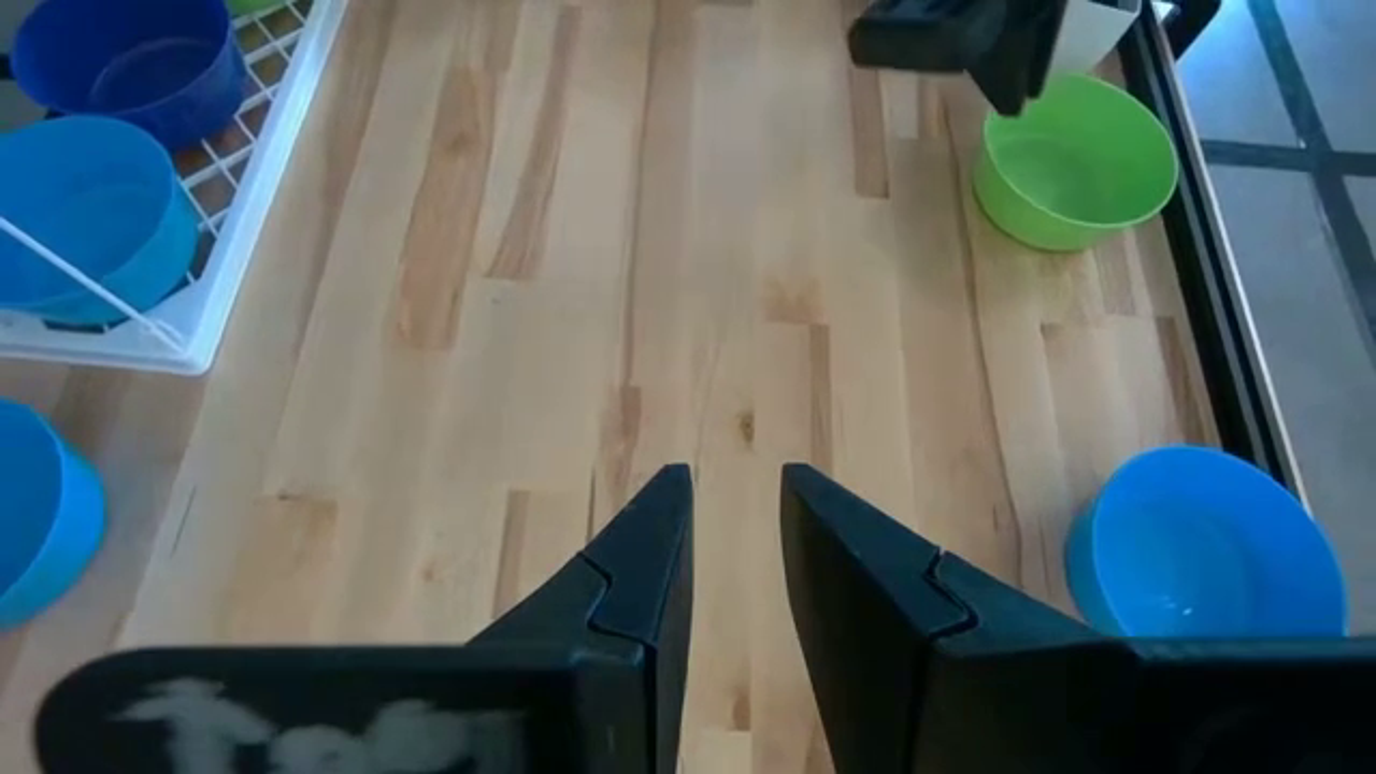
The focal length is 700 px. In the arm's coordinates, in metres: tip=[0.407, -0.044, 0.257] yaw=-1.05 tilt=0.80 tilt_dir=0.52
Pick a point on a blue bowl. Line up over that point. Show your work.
Blue bowl: at (1200, 560)
Where the gripper would land: (704, 648)
Error right in the picture ≈ 0.266 m
Error up in the picture ≈ 0.044 m
Picture right, in the arm's axes = (cos(yaw), sin(yaw)) = (cos(-1.05), sin(-1.05)) = (0.498, -0.867)
Picture up, in the arm's axes = (-sin(yaw), cos(yaw)) = (0.867, 0.498)
Move = error right · picture right + error up · picture up = 0.266 · (0.498, -0.867) + 0.044 · (0.867, 0.498) = (0.171, -0.209) m
Target = tip + move = (0.407, -0.044) + (0.171, -0.209) = (0.578, -0.253) m
Distance to move = √(0.171² + (-0.209)²) = 0.270 m
Lined up before moving (within 0.02 m)? 0.270 ≥ 0.02, so no
